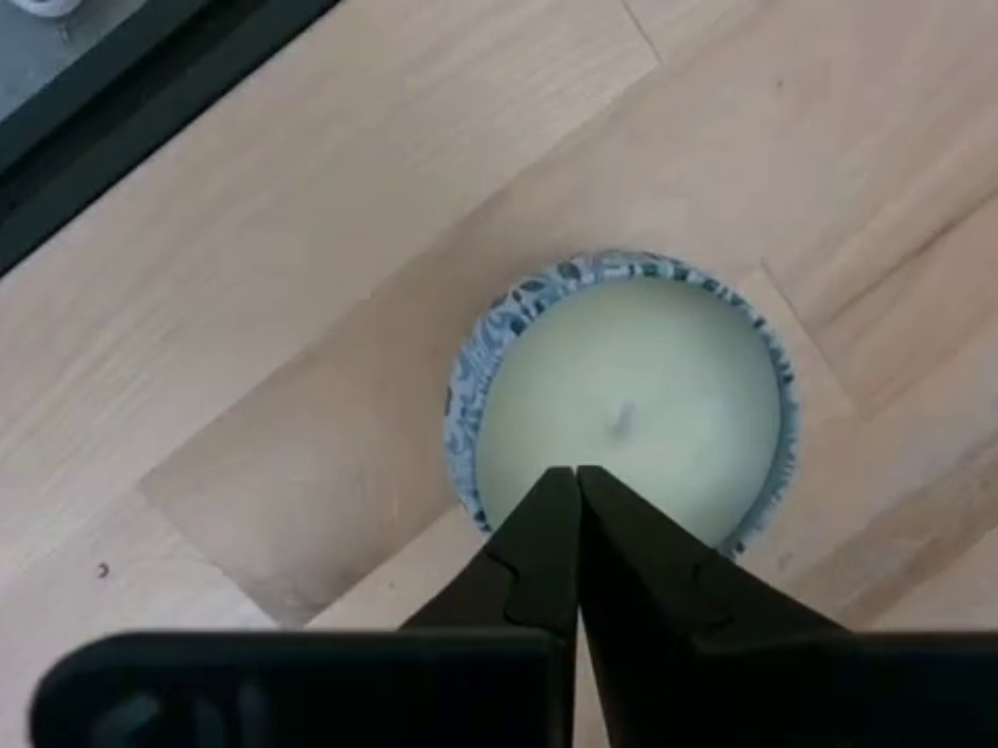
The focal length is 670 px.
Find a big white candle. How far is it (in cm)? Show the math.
Pixel: (635, 391)
Endpoints: (489, 395), (777, 420)
Span in the image = √((777 - 489)² + (420 - 395)²) = 289 px
Actual span ≈ 5.3 cm
Depth = focal length · actual span / span in the image = 670 · 5.3 / 289 = 12.3 cm
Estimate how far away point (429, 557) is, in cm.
14.8
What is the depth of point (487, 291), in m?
0.139
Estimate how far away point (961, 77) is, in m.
0.143
